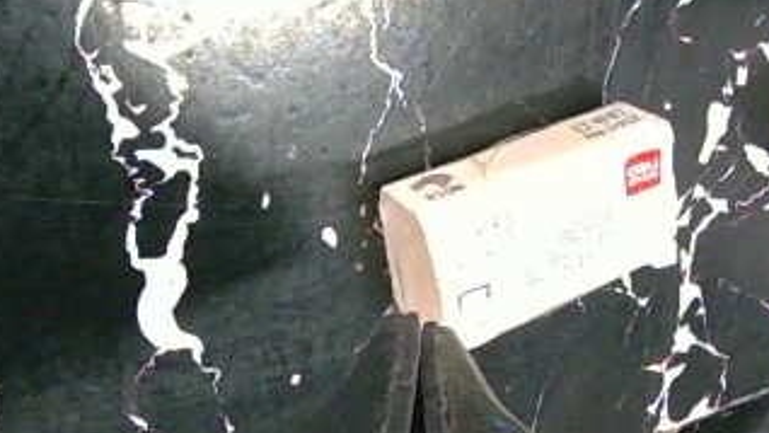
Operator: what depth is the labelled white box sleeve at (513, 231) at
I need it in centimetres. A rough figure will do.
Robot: The depth is 17 centimetres.
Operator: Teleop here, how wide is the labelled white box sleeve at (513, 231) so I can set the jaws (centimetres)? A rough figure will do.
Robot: 3 centimetres or so.
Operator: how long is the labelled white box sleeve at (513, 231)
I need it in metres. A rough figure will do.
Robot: About 0.06 metres.
